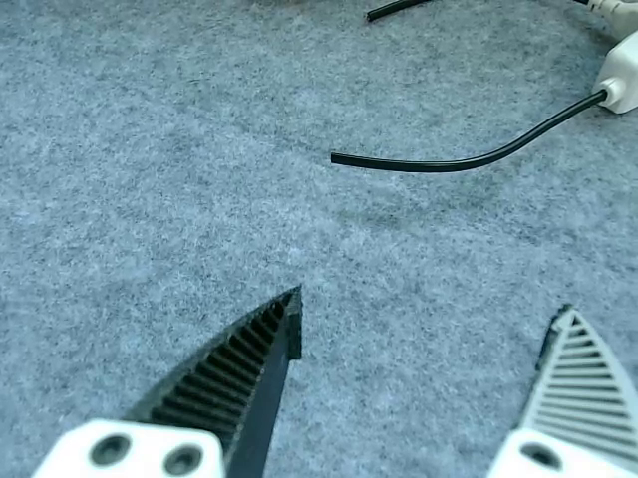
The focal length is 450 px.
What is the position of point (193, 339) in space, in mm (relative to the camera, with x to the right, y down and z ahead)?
(-57, 43, 202)

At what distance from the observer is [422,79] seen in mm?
266

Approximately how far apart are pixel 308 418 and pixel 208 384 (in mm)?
97

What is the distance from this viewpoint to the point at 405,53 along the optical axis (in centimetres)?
27.9

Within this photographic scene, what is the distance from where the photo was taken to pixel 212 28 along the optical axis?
0.318 metres

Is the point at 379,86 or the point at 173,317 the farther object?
the point at 379,86

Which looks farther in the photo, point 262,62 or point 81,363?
point 262,62

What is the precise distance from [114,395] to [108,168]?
134 mm

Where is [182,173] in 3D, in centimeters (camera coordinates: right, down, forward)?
(-7.8, -3.9, 25.3)

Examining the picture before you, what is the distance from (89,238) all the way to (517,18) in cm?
28.8

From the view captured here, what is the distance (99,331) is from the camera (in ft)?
0.695

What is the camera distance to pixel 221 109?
275 mm

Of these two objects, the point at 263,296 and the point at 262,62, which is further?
the point at 262,62

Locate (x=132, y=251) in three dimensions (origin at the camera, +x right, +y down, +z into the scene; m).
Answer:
(-0.097, 0.005, 0.231)

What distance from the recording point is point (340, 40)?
0.292 metres

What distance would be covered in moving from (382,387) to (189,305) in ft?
0.313

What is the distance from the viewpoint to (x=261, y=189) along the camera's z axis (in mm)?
239

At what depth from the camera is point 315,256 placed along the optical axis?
8.52 inches

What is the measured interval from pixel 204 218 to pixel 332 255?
0.233ft

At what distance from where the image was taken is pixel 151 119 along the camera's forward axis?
0.280 metres

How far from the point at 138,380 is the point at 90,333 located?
3.7 centimetres
